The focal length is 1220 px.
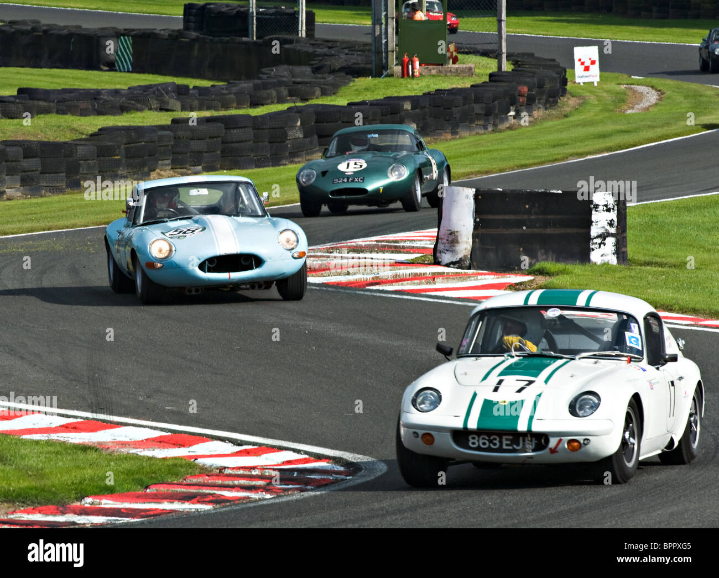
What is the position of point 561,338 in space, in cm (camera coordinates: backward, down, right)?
(-771, 31, 128)

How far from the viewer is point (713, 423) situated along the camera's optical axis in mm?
8625

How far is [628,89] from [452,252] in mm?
22489

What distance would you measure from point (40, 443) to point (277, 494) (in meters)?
2.00

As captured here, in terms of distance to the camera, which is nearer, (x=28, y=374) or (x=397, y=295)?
(x=28, y=374)

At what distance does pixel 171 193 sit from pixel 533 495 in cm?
783

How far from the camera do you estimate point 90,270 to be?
15.5 meters

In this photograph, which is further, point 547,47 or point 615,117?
point 547,47

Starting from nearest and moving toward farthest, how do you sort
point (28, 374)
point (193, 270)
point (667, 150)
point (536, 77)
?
point (28, 374) < point (193, 270) < point (667, 150) < point (536, 77)

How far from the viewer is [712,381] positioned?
9.89 meters

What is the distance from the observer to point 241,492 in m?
7.09

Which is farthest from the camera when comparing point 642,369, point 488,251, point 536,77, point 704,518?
point 536,77

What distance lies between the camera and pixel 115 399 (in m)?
9.38

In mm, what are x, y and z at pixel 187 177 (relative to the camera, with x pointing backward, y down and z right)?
(-13617, -1248, -1929)

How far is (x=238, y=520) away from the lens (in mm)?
6188

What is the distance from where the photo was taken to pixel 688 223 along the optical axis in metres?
18.8

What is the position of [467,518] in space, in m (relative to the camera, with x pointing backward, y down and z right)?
(-6.09, 1.15, 0.54)

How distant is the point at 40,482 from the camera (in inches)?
282

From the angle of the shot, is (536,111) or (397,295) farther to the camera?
(536,111)

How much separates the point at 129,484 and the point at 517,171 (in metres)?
18.3

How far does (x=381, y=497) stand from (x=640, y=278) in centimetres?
886

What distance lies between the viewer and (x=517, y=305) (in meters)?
7.82

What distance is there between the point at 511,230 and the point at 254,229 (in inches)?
161
